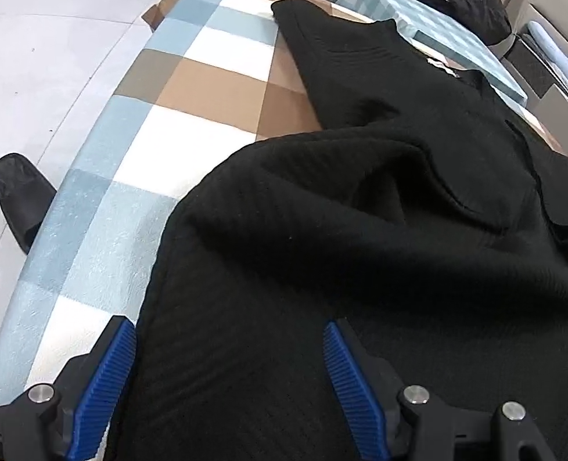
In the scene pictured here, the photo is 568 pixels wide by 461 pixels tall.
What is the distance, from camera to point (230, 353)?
13.2 centimetres

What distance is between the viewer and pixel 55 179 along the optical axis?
673 millimetres

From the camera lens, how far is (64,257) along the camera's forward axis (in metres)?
0.14

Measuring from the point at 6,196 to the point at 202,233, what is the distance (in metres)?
0.67

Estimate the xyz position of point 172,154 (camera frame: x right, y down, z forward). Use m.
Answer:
(-0.062, -0.044, 0.194)

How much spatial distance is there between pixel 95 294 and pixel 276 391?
0.283 feet

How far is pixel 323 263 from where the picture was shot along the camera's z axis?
15.4cm

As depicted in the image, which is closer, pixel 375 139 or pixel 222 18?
pixel 375 139

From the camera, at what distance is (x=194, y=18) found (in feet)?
0.97

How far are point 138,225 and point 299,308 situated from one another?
85mm

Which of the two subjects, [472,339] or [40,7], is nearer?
[472,339]

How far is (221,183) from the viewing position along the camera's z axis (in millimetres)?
151

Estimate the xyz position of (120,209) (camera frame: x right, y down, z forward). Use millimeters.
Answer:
(-80, -11, 164)

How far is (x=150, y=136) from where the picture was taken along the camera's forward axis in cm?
19.5

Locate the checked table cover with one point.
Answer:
(168, 96)

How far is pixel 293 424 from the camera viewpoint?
12.7 cm

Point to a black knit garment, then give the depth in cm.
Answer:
(384, 236), 15.8 cm

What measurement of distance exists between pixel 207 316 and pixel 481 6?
1919mm

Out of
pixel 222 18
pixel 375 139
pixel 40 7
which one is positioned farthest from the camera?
pixel 40 7
